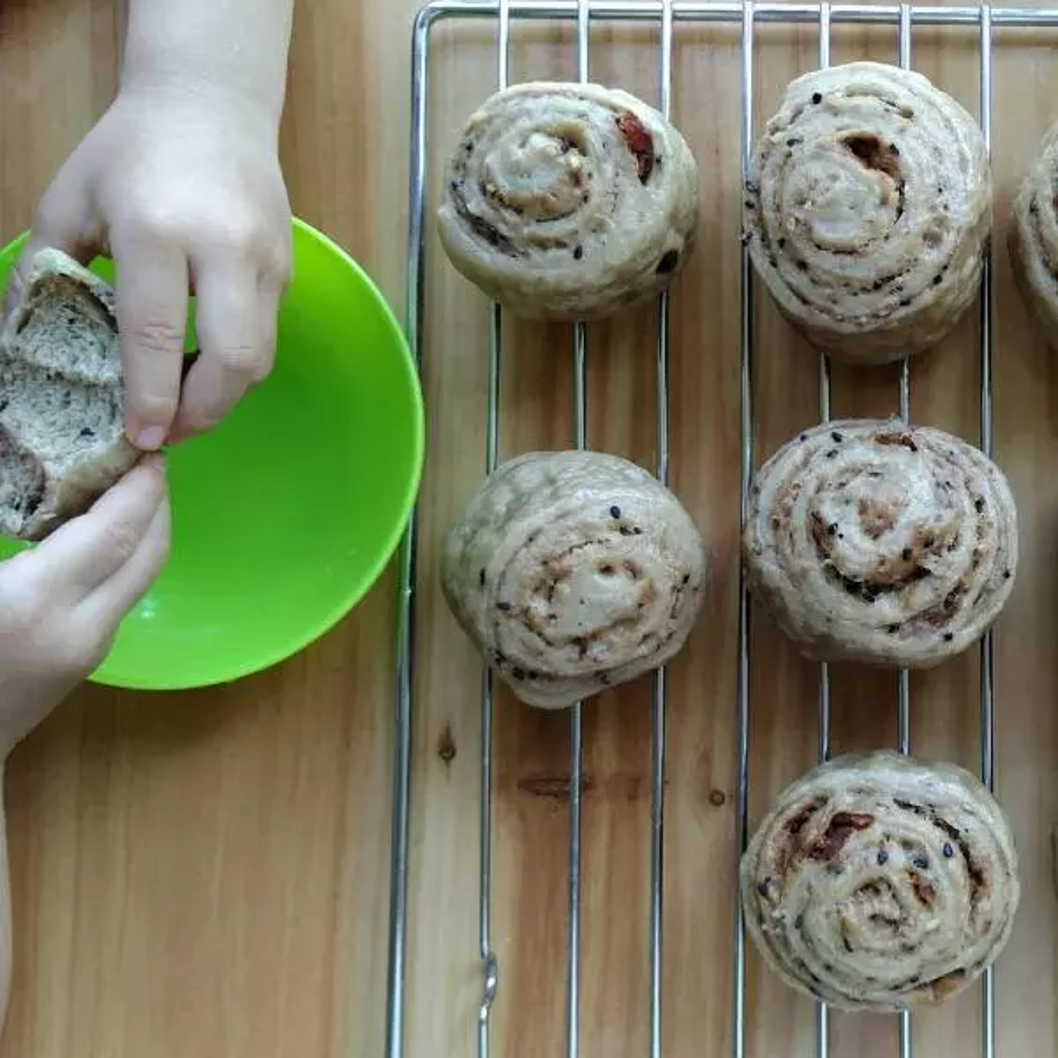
Operator: Tell me the width of the round bread roll seen at <868, 210> in the real world. Use cm. Leave out the unit.
Robot: 6.7
